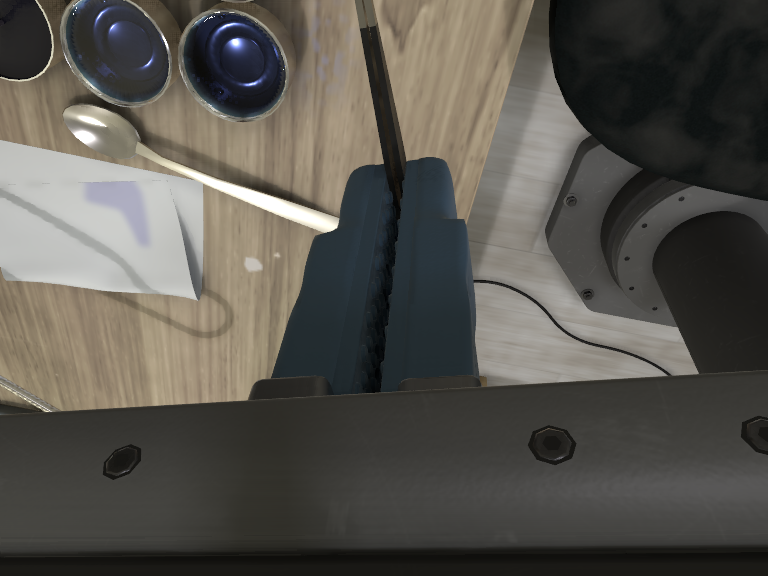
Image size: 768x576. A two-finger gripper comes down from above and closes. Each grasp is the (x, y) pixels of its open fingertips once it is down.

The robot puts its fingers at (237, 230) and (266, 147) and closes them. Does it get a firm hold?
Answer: Yes

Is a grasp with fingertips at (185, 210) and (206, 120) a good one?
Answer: Yes

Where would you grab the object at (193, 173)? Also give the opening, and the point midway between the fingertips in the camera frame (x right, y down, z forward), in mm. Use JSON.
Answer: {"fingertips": [[184, 192], [203, 137]], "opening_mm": 28, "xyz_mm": [-77, -49, 237]}

